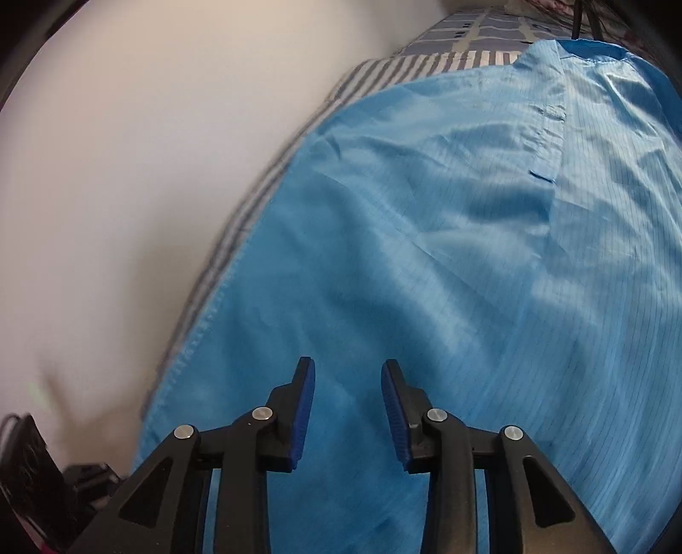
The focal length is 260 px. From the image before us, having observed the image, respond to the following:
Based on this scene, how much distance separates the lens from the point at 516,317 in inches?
4.48

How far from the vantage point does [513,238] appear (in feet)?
0.428

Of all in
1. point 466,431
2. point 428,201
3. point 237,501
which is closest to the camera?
point 237,501

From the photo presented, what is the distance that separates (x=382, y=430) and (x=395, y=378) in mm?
44

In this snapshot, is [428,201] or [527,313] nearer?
[527,313]

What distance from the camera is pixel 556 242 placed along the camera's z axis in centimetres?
11.6

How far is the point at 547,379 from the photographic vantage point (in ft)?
0.312

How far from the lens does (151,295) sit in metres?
0.285

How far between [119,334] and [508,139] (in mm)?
482

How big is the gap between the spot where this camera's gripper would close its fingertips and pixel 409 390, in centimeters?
4.5

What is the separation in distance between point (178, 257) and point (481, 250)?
0.344 meters

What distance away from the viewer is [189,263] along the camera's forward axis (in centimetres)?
31.7

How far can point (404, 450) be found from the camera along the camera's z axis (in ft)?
0.227

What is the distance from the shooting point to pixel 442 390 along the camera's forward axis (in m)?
0.115

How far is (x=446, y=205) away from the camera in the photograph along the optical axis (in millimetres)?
161

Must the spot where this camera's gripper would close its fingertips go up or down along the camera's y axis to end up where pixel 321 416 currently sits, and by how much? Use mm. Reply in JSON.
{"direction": "down", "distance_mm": 33}

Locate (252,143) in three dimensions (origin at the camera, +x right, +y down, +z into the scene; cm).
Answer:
(-13.0, -21.4, 32.4)

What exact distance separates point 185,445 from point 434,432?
0.076 meters

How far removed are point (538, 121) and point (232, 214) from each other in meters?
0.383

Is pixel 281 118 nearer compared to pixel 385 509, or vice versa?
pixel 385 509

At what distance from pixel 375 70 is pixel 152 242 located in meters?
0.463

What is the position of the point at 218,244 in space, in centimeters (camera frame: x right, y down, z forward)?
(-16.0, -6.0, 31.4)

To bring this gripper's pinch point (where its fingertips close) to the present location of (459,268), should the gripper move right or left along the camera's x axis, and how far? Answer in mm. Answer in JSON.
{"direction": "right", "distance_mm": 65}

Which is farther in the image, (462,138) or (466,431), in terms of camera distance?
(462,138)

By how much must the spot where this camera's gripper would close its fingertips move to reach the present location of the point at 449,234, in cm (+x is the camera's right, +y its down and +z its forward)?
(6.5, -7.1, 2.1)

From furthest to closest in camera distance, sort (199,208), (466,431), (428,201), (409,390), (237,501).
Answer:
(199,208) → (428,201) → (409,390) → (466,431) → (237,501)

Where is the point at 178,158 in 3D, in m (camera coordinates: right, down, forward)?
(-0.208, -0.169, 0.258)
